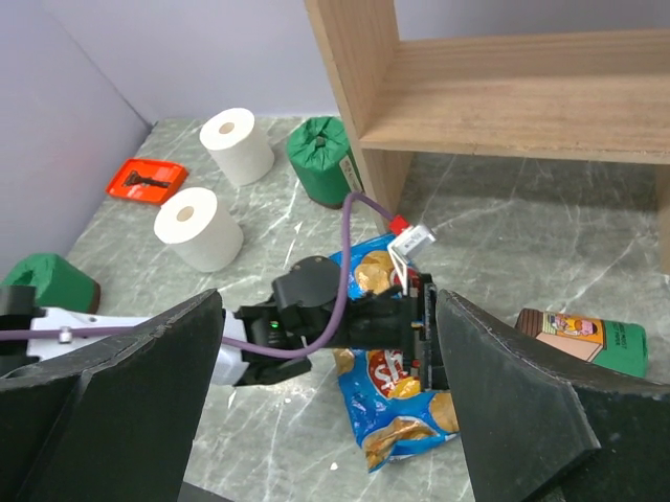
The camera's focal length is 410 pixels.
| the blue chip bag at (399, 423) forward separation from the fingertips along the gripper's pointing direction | 3 inches |
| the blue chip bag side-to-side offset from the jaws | 3 inches right |
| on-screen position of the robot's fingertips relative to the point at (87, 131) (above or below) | below |
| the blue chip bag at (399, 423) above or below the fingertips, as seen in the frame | below |
